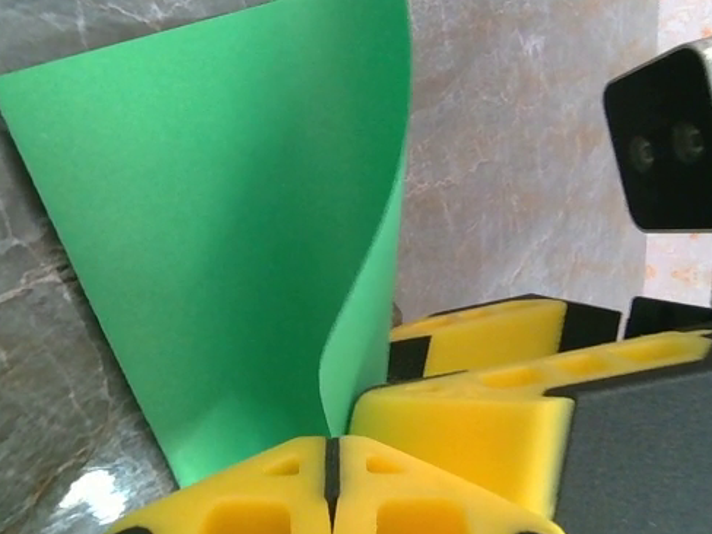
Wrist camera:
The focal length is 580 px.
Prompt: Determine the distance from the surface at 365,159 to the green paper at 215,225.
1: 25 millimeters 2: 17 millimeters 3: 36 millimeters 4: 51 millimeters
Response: 3

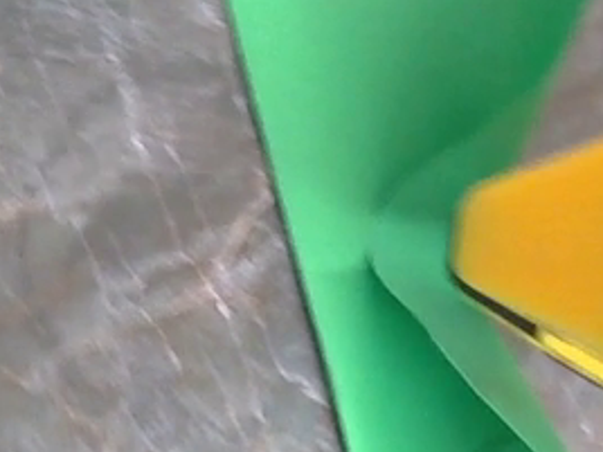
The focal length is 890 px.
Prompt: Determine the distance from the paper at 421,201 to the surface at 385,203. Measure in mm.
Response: 8 millimeters

